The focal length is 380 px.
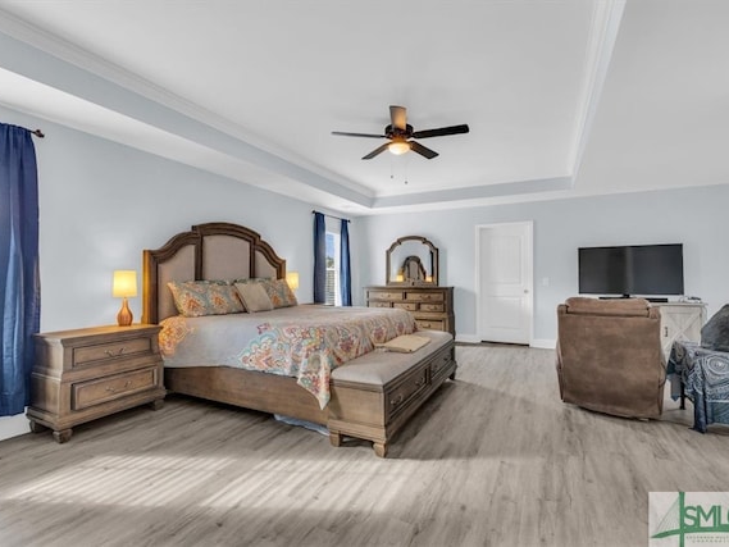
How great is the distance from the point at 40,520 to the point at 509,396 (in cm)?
361

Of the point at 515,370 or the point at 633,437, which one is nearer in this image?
the point at 633,437

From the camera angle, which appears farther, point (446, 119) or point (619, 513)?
point (446, 119)

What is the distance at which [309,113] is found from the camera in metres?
3.65

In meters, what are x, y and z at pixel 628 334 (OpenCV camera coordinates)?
(2.17, 0.51, 3.11)

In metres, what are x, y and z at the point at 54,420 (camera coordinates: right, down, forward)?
(-2.28, 1.08, 2.85)

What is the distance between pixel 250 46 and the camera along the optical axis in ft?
8.58

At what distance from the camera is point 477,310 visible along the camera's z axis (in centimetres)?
678

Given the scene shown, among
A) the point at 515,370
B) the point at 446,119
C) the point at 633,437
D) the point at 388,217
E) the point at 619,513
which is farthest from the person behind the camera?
the point at 388,217

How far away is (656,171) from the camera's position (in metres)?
4.60

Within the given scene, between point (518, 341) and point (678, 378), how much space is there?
3182 millimetres

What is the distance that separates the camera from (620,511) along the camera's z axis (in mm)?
1949

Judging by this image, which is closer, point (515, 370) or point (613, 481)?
point (613, 481)

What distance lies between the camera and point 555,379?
4396mm

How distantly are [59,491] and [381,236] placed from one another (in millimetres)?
6136

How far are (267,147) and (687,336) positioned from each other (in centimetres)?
586

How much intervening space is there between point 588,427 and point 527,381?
1335 millimetres

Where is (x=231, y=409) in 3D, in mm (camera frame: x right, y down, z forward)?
(-1238, 1264, 3574)

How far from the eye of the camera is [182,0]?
2.18 metres

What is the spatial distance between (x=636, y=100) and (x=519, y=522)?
2.86 m

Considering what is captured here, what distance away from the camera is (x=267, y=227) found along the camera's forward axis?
5.59 meters

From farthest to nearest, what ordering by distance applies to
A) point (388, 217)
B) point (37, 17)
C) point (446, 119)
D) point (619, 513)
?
point (388, 217), point (446, 119), point (37, 17), point (619, 513)

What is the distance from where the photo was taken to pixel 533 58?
105 inches
